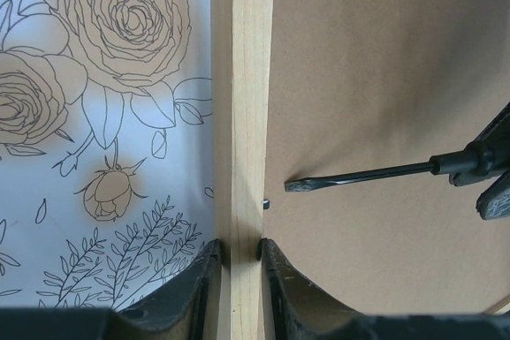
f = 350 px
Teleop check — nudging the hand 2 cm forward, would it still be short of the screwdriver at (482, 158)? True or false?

true

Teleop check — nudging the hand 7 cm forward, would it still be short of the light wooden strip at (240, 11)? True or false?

false

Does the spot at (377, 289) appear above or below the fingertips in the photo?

below

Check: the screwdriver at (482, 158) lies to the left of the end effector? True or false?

false

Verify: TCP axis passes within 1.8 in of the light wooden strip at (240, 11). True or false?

false

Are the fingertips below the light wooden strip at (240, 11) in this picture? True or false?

true

